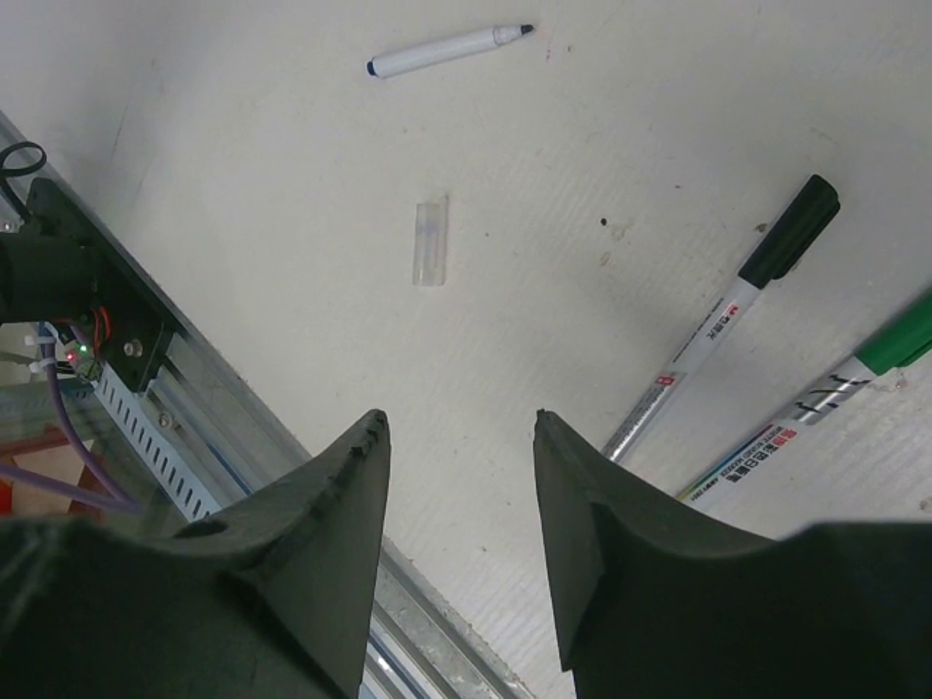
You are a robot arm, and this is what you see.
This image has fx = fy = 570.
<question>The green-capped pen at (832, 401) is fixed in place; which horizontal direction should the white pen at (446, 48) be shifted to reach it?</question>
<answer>right</answer>
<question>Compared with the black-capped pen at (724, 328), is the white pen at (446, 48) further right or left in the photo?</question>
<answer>left</answer>
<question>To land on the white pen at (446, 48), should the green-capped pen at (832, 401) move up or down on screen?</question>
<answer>up</answer>
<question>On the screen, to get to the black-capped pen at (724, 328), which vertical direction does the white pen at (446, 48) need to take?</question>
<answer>down</answer>
